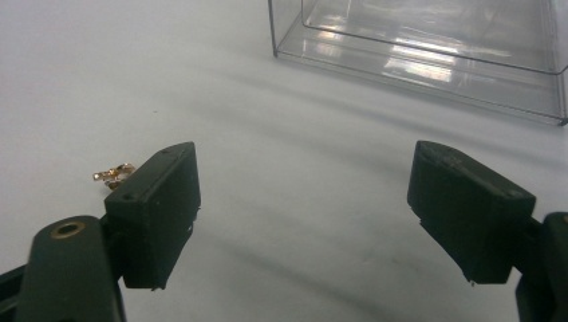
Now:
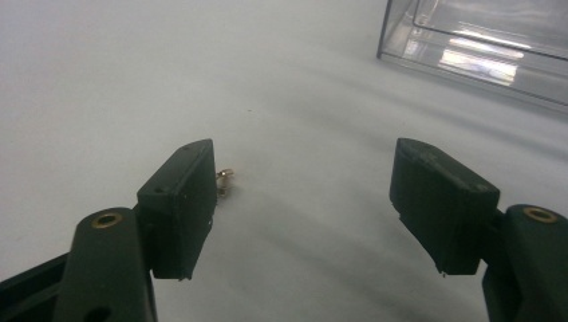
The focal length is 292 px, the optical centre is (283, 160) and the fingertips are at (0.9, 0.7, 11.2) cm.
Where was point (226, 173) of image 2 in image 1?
[125, 167]
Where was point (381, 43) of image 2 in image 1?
[274, 42]
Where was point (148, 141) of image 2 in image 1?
[55, 147]
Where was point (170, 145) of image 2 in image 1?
[78, 149]
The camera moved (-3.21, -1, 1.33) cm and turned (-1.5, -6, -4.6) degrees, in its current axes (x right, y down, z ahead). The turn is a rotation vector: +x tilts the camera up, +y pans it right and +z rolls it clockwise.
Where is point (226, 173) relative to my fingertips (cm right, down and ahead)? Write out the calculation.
In image 1: (125, 167)
Lens distortion: small
Corrected for the turn = (125, 167) rotated by (1.5, 6, 4.6) degrees = (163, 148)
Disparity in x = 163 − 226 = -63 px
Pixels from centre = 163 − 283 = -120 px
Depth = (focal length × move right − pixels from centre × move ahead) / disparity = (292 × (-3.21) − (-120) × 1.33) / (-63) = (-937.32 − (-159.6)) / (-63) = -777.72 / (-63) = 12.3 cm
Right of the camera = (x − centre x) × depth / focal length = (226 − 283) × 12.3 / 292 = -2.4 cm
Down from the camera = (y − centre y) × depth / focal length = (173 − 160) × 12.3 / 292 = 0.5 cm
From the fingertips = (right, down, depth) − fingertips = (-2.4, 0.5, 12.3) − (0.9, 0.7, 11.2) = (-3.3, -0.2, 1.1) cm
Between the fingers? maybe
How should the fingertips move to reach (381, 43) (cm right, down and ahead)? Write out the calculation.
In image 1: (274, 42)
Lens distortion: small
Corrected for the turn = (274, 42) rotated by (1.5, 6, 4.6) degrees = (315, 33)
Disparity in x = 315 − 381 = -66 px
Pixels from centre = 315 − 283 = 32 px
Depth = (focal length × move right − pixels from centre × move ahead) / disparity = (292 × (-3.21) − 32 × 1.33) / (-66) = (-937.32 − 42.56) / (-66) = -979.88 / (-66) = 14.8 cm
Right of the camera = (x − centre x) × depth / focal length = (381 − 283) × 14.8 / 292 = 5.0 cm
Down from the camera = (y − centre y) × depth / focal length = (43 − 160) × 14.8 / 292 = -5.9 cm
From the fingertips = (right, down, depth) − fingertips = (5.0, -5.9, 14.8) − (0.9, 0.7, 11.2) = (4.1, -6.6, 3.6) cm
Between the fingers? no
